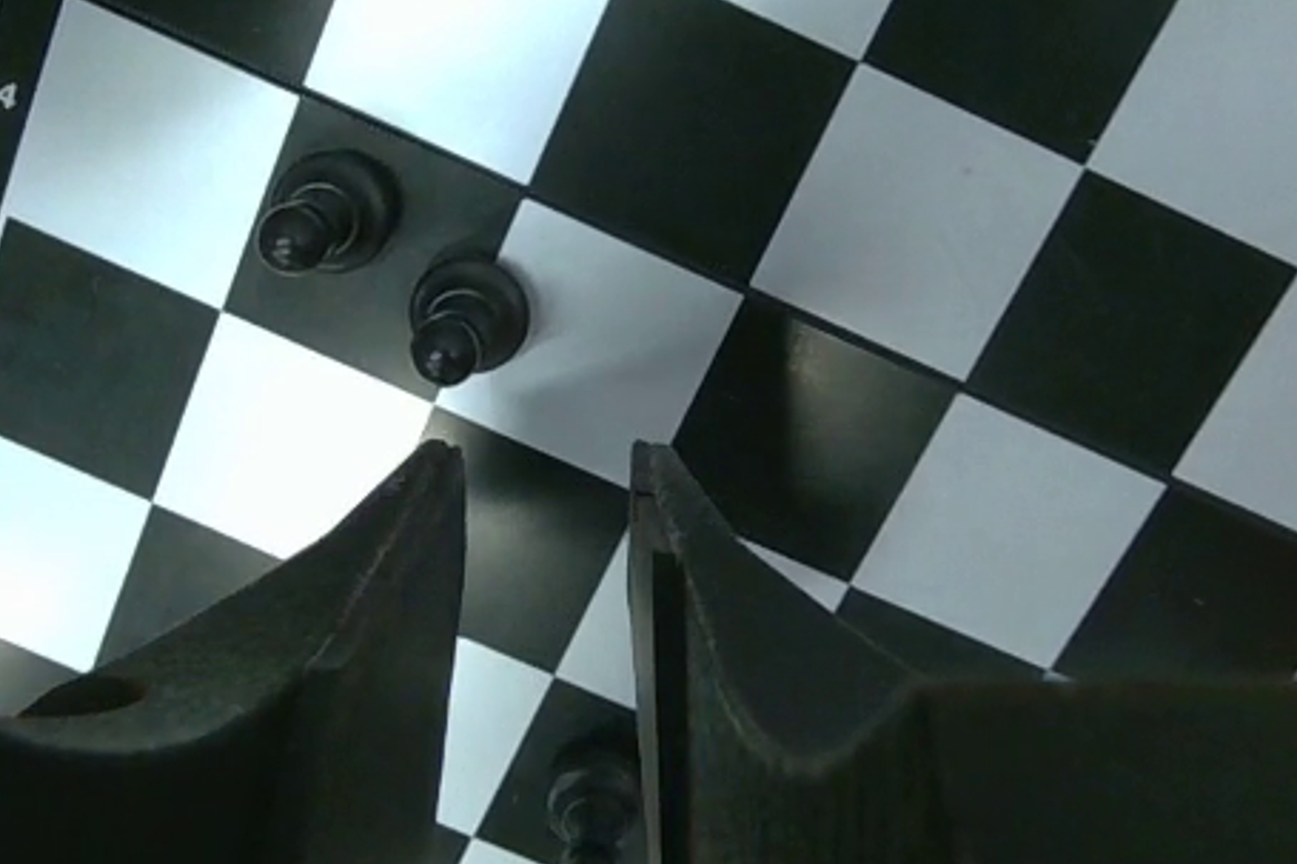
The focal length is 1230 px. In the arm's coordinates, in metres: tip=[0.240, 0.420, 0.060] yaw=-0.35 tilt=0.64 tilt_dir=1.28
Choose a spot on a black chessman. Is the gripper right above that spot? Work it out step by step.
Black chessman: pixel (332, 215)
Where the gripper would land: (556, 422)
Gap right in the image ≈ -0.026 m
Gap up in the image ≈ 0.031 m
Image right, in the arm's axes = (cos(yaw), sin(yaw)) = (cos(-0.35), sin(-0.35)) = (0.939, -0.343)
Image up, in the arm's axes = (-sin(yaw), cos(yaw)) = (0.343, 0.939)
Move = gap right × image right + gap up × image up = -0.026 × (0.939, -0.343) + 0.031 × (0.343, 0.939) = (-0.014, 0.038) m
Goal = tip + move = (0.240, 0.420) + (-0.014, 0.038) = (0.226, 0.458) m
Distance to move = √((-0.014)² + 0.038²) = 0.040 m
Lined up (within 0.02 m)? 0.040 ≥ 0.02, so no
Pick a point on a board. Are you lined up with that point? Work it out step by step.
Board: pixel (1204, 323)
Where the gripper would land: (556, 422)
Gap right in the image ≈ 0.084 m
Gap up in the image ≈ 0.016 m
Image right, in the arm's axes = (cos(yaw), sin(yaw)) = (cos(-0.35), sin(-0.35)) = (0.939, -0.343)
Image up, in the arm's axes = (-sin(yaw), cos(yaw)) = (0.343, 0.939)
Move = gap right × image right + gap up × image up = 0.084 × (0.939, -0.343) + 0.016 × (0.343, 0.939) = (0.084, -0.014) m
Goal = tip + move = (0.240, 0.420) + (0.084, -0.014) = (0.324, 0.406) m
Distance to move = √(0.084² + (-0.014)²) = 0.085 m
Lined up (within 0.02 m)? 0.085 ≥ 0.02, so no
